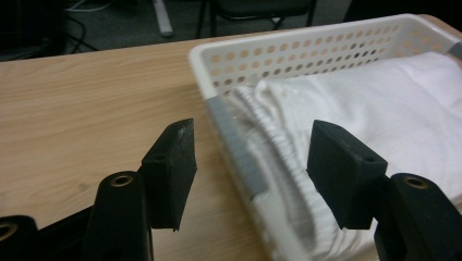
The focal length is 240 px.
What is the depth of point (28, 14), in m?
1.085
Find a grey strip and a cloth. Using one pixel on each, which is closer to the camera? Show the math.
Grey strip: pixel (252, 176), depth ~ 13.7 cm
Cloth: pixel (391, 99), depth ~ 20.6 cm
Depths: 13.7 < 20.6
Answer: grey strip
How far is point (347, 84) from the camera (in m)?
0.213
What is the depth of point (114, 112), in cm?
26.0
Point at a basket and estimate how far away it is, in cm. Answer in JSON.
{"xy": [328, 48], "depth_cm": 27.2}
